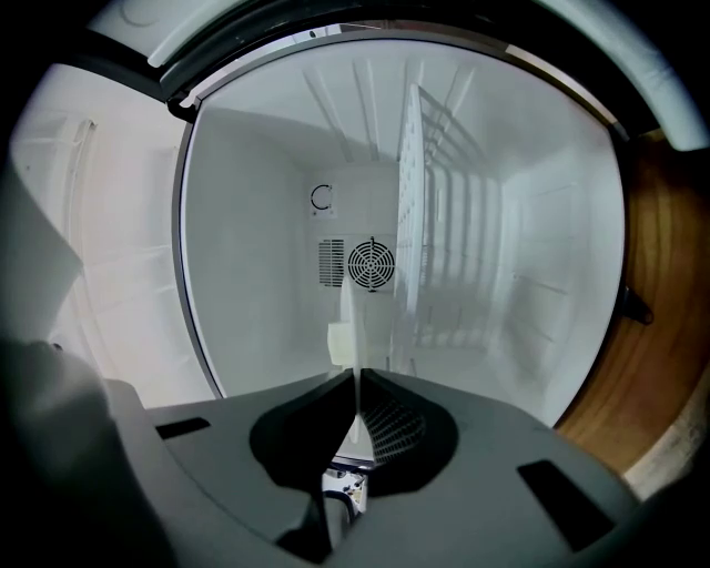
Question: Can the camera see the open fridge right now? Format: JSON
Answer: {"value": true}

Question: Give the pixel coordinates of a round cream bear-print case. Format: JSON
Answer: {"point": null}

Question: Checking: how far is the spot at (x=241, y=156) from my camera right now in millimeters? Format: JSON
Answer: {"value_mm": 155}

